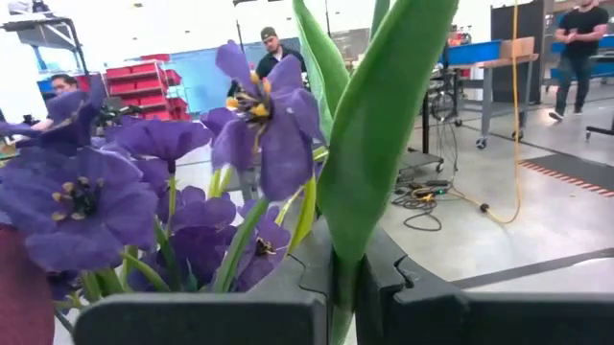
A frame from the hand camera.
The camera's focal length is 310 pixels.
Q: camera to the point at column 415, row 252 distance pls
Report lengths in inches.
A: About 79.5 in from the camera.
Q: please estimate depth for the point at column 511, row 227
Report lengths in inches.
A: The camera is 83.0 in from the point at column 511, row 227.
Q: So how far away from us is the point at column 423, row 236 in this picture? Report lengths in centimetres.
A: The depth is 218.3 cm.
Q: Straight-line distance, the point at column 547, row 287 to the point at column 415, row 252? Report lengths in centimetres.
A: I'd say 69.2 cm.
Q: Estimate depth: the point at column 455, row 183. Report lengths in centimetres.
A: It's roughly 289.6 cm from the lens.
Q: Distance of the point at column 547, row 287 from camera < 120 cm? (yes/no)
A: No
